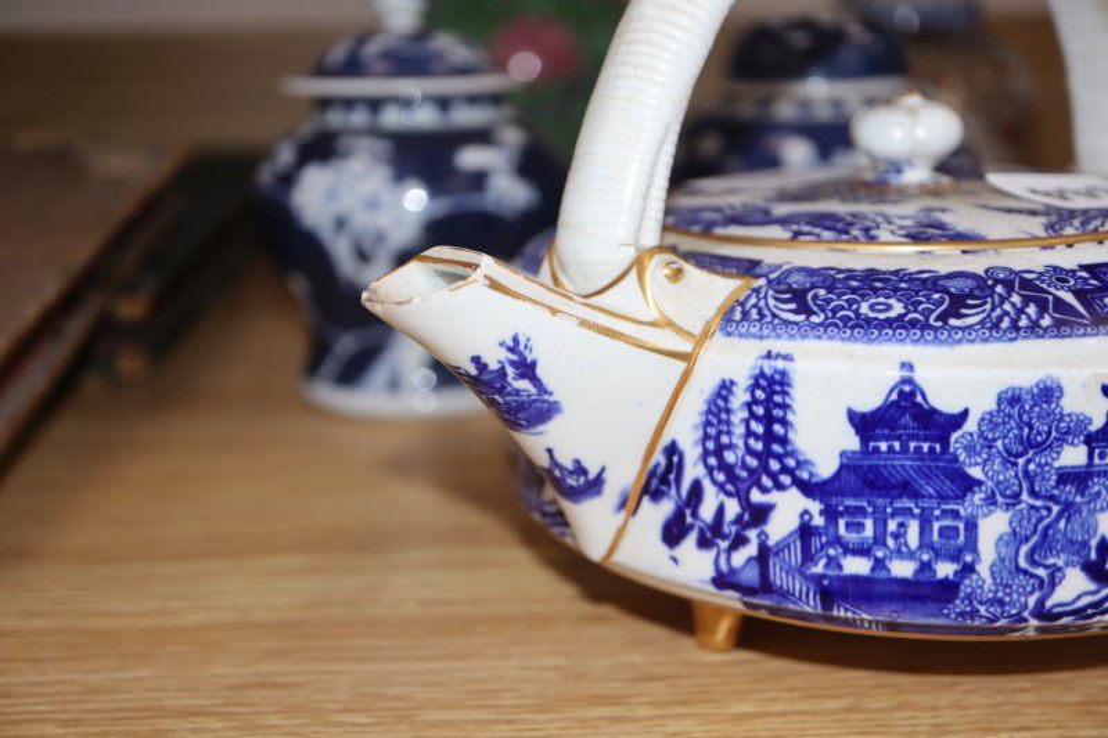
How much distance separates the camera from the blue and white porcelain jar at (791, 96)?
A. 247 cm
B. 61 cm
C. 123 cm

B

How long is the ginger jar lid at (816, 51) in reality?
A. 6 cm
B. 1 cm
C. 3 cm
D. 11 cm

A

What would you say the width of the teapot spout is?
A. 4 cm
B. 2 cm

A

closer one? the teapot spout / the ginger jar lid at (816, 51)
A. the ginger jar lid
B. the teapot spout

B

